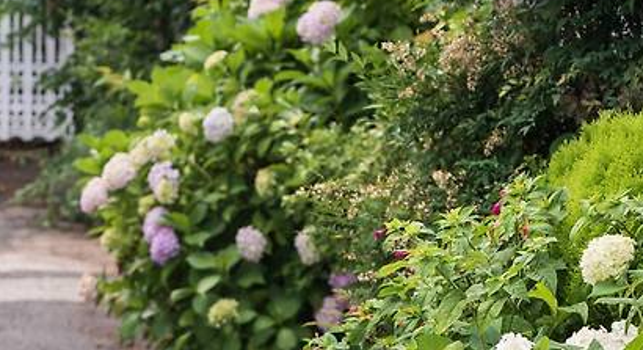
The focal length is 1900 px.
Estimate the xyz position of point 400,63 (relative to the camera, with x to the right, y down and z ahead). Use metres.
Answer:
(0.28, -0.39, 6.62)

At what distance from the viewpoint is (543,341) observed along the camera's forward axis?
385 centimetres

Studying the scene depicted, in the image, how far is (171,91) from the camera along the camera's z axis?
926cm

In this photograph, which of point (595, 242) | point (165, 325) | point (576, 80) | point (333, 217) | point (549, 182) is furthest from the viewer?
point (165, 325)

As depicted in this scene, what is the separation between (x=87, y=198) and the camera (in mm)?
9017

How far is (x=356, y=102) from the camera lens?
8.63m

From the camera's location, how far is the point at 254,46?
29.9 ft

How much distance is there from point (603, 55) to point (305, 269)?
296 centimetres

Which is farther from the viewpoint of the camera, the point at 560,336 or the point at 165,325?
the point at 165,325

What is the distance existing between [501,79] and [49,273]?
6.77 meters

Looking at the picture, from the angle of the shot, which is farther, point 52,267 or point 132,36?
point 132,36

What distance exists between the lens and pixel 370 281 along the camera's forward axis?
6.61m

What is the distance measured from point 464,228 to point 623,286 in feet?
2.35

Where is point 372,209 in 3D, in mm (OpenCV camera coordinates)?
(180, 122, 6723)

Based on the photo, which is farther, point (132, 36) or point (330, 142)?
point (132, 36)

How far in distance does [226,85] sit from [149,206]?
677mm

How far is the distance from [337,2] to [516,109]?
2.90 m

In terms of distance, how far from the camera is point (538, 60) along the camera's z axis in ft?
20.5

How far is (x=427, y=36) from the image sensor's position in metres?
7.03

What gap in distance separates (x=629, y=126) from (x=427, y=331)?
862 millimetres

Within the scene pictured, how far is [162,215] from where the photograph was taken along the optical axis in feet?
28.9

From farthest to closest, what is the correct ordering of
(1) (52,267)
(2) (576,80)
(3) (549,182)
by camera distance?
(1) (52,267) → (2) (576,80) → (3) (549,182)

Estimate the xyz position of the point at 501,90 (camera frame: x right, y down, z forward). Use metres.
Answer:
(0.59, -0.28, 6.26)
